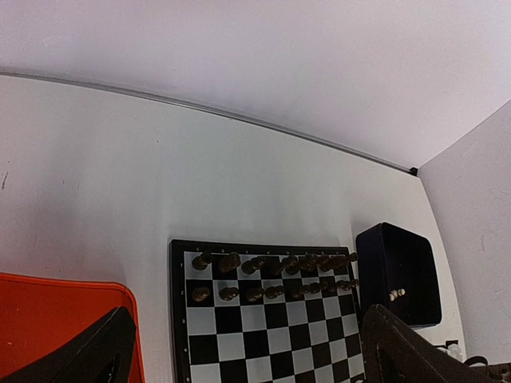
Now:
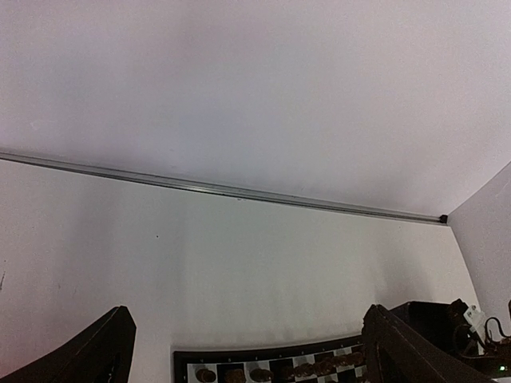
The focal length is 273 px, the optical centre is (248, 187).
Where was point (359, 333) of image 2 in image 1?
[338, 248]
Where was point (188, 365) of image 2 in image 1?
[185, 252]
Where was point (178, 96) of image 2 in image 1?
[189, 19]
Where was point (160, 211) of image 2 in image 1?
[160, 121]
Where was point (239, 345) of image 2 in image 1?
[230, 241]
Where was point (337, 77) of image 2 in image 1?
[326, 16]
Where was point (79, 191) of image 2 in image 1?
[84, 102]
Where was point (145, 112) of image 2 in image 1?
[157, 31]
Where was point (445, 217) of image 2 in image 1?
[416, 170]
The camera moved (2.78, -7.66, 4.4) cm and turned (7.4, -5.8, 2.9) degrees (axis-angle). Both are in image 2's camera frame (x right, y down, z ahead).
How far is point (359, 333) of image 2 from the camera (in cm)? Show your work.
In image 1: (338, 248)
Lens distortion: too large to triangulate
Depth by eye ≈ 34.9 cm
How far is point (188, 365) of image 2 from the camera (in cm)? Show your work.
In image 1: (185, 252)
Lens distortion: too large to triangulate
Depth by eye ≈ 24.7 cm
